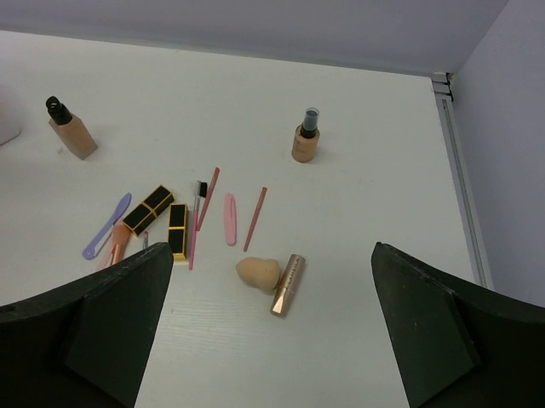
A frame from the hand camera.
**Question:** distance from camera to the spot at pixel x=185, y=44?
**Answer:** The depth is 65.4 cm.

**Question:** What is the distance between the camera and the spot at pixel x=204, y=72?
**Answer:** Estimated at 60.7 cm.

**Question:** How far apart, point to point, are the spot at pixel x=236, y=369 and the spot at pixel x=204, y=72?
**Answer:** The distance is about 48.9 cm.

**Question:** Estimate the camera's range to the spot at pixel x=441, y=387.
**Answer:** 8.7 cm, roughly.

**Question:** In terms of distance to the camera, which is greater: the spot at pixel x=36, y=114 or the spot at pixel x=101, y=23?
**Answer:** The spot at pixel x=101, y=23.

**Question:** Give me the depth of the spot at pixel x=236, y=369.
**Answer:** 38.6 cm from the camera.

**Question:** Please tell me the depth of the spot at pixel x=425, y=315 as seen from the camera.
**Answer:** 9.5 cm from the camera.

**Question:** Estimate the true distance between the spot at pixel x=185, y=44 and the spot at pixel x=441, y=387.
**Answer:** approx 70.3 cm

